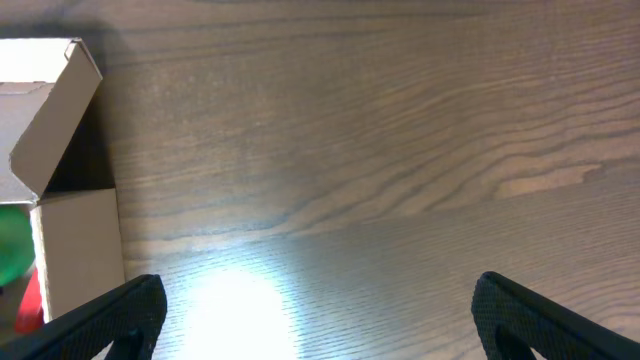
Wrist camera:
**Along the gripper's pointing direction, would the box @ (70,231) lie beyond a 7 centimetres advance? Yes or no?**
Yes

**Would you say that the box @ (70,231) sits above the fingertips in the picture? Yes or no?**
Yes.

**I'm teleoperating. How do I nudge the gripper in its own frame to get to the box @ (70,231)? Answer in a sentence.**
You'd move 20 centimetres left, 7 centimetres down and 14 centimetres forward.

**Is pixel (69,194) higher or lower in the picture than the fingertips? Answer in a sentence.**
In the picture, pixel (69,194) appears higher than the fingertips.

